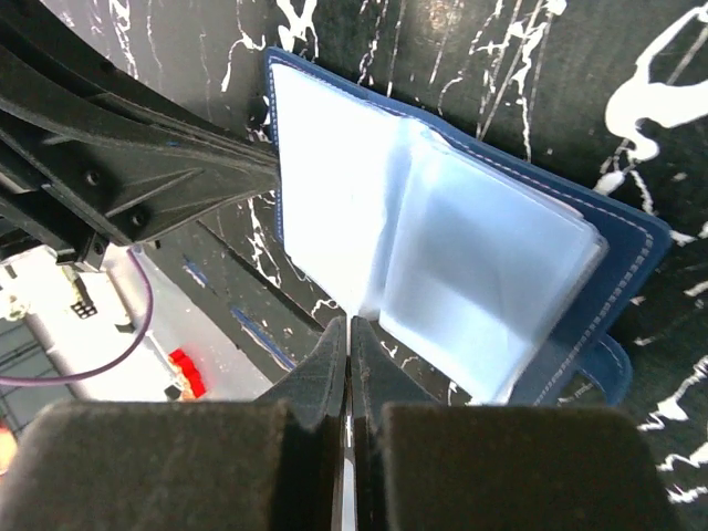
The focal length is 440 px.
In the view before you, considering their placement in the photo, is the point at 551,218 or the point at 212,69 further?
the point at 212,69

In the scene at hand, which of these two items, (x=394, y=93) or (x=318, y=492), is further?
(x=394, y=93)

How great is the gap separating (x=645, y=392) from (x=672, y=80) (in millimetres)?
93

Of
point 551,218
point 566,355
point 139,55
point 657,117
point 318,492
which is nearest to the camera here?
point 318,492

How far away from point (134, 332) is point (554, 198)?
2.830 ft

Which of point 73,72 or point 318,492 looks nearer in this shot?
point 318,492

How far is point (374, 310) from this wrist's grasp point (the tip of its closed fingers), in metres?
0.055

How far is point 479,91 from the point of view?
0.127 metres

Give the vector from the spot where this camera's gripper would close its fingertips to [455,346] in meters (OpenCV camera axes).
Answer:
(0.041, 0.011, 0.022)

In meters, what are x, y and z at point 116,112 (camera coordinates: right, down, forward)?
(-0.096, -0.063, 0.173)

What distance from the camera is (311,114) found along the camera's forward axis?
17.1 cm

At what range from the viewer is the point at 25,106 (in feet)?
0.477

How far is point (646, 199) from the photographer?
110 mm

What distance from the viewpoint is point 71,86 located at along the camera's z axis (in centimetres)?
16.4

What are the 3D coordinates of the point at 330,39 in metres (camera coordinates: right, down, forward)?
(-0.009, -0.084, 0.157)

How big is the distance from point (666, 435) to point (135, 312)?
2.501 ft

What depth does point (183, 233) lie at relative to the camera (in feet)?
1.225

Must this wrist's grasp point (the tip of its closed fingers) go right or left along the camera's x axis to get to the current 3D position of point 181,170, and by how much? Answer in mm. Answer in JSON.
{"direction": "left", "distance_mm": 75}

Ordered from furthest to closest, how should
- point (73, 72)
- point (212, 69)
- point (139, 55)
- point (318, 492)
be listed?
point (139, 55), point (212, 69), point (73, 72), point (318, 492)

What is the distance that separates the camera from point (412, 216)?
159 mm

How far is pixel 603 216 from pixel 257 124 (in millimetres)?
162

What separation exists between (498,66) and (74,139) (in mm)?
158

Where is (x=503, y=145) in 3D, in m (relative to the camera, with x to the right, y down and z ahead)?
(0.045, -0.037, 0.130)

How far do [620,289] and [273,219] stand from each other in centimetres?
17.8

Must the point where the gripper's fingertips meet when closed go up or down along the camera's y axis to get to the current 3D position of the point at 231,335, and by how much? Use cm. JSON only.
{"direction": "down", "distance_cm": 4.2}

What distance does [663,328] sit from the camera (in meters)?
0.123

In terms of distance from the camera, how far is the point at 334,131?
0.545 ft
